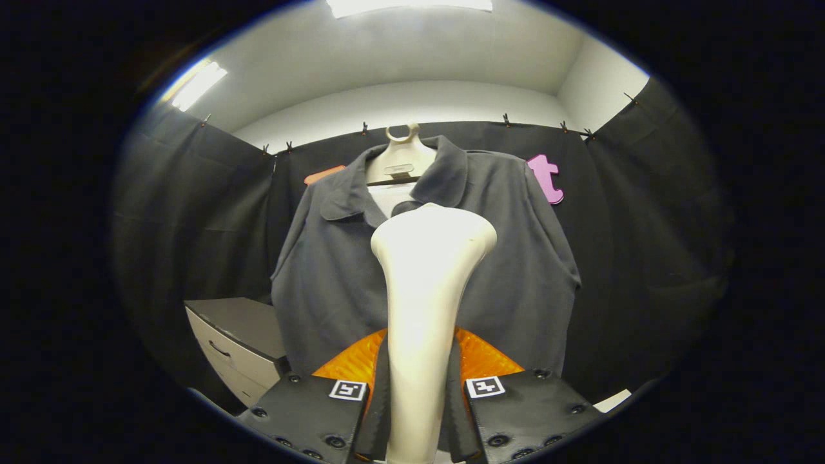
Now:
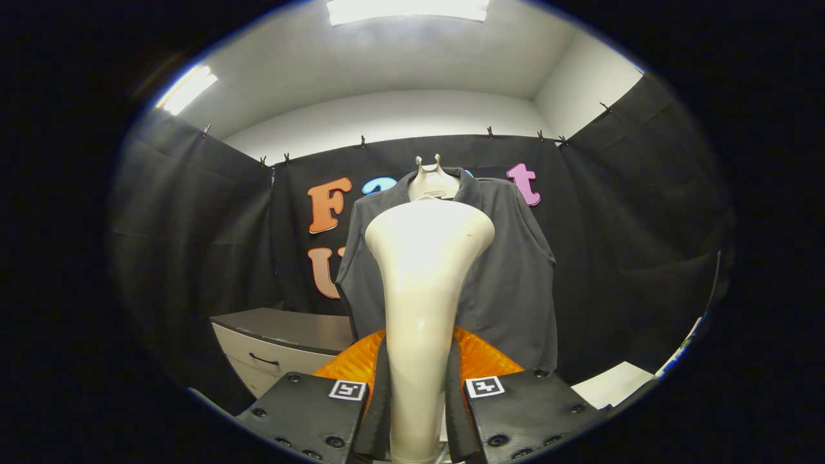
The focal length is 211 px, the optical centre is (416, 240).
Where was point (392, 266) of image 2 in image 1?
moved
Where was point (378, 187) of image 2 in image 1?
hidden
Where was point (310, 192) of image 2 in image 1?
[308, 179]
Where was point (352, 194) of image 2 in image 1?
hidden
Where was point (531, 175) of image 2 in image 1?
[553, 169]
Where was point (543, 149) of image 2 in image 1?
[567, 141]
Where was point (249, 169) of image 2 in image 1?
[249, 157]
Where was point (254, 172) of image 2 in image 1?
[254, 160]
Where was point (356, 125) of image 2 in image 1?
[361, 114]
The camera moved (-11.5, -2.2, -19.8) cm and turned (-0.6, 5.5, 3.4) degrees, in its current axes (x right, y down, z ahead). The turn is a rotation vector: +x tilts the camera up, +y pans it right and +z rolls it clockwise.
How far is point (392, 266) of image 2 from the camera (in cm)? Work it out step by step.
Match in image 1: it moved, so can't triangulate
Depth: about 12.5 cm
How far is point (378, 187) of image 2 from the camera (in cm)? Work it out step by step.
Match in image 1: hidden, so can't triangulate
Depth: about 123.0 cm
